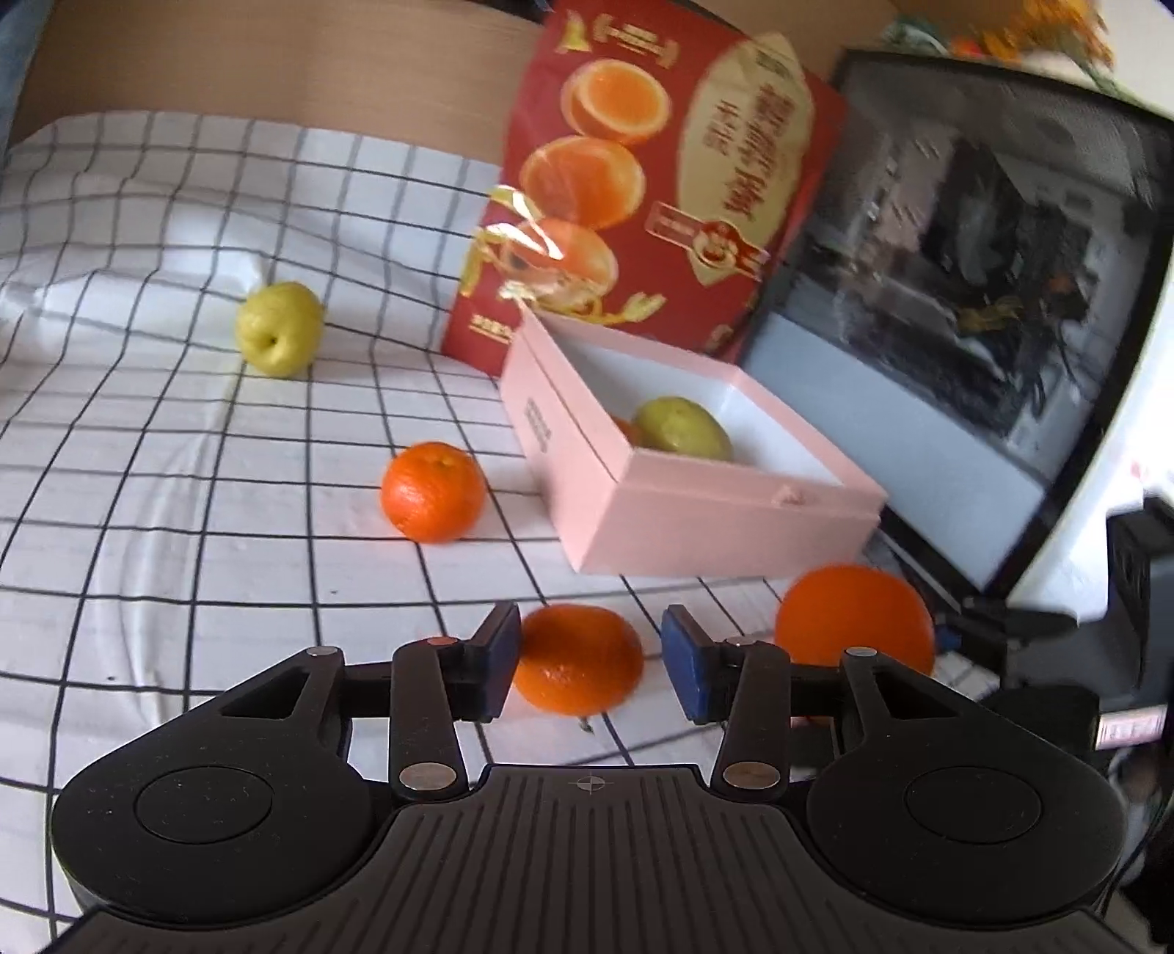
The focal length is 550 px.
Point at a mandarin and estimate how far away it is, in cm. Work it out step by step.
Pixel: (434, 488)
Edges: (384, 474), (480, 512)
Apparent size = √((480 - 384)² + (512 - 474)²) = 103 px
Actual size ≈ 4.4 cm
Depth = focal length × actual size / apparent size = 550 × 4.4 / 103 = 23.5 cm
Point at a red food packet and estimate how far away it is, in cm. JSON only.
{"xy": [670, 144], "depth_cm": 35.0}
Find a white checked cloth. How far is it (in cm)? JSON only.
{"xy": [193, 528], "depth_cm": 18.2}
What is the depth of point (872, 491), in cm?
30.2
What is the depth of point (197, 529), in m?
0.183
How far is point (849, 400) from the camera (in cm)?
41.3
